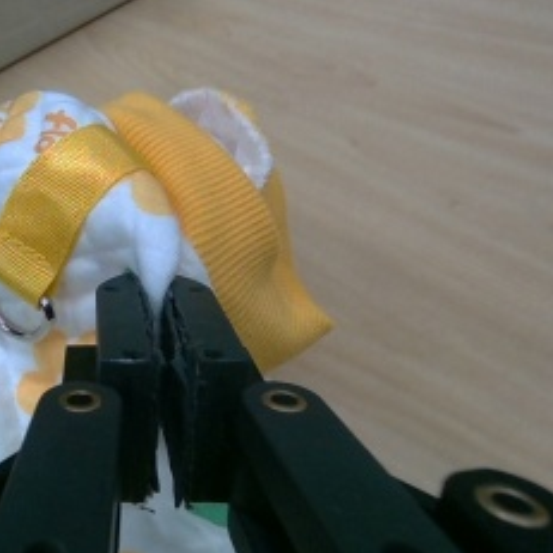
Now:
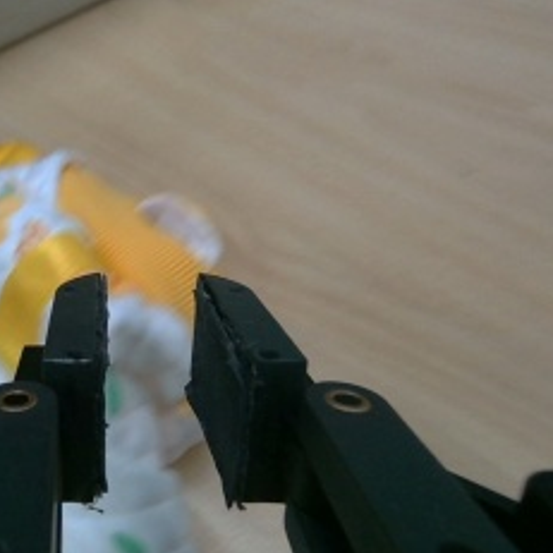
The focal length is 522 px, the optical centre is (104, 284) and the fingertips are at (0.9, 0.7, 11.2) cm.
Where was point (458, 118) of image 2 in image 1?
[445, 143]
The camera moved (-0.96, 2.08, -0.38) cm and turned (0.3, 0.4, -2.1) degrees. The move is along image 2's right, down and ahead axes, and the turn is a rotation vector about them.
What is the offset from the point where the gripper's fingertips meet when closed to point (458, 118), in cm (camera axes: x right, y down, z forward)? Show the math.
In image 1: (445, 143)
Lens distortion: small
With the camera's turn undone = (445, 143) rotated by (-0.3, -0.4, 2.1) degrees = (444, 159)
Disparity in y = 159 − 118 = 41 px
Pixels from centre = 159 − 284 = -125 px
Depth = (focal length × move down − pixels from centre × move ahead) ÷ disparity = (522 × 2.08 − (-125) × (-0.38)) ÷ 41 = (1085.76 − 47.5) ÷ 41 = 1038.26 ÷ 41 = 25.3 cm
Right of the camera ≈ 17.3 cm
Down from the camera ≈ -8.2 cm
Offset = (right, down, depth) − fingertips = (17.3, -8.2, 25.3) − (0.9, 0.7, 11.2) = (16.4, -8.9, 14.1) cm
Between the fingers? no
